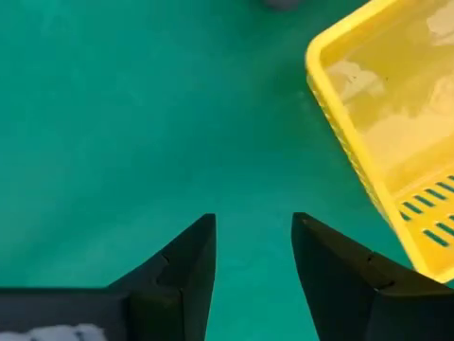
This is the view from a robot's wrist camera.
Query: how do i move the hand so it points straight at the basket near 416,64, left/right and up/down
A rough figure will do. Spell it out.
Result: Nine centimetres to the right and five centimetres up.
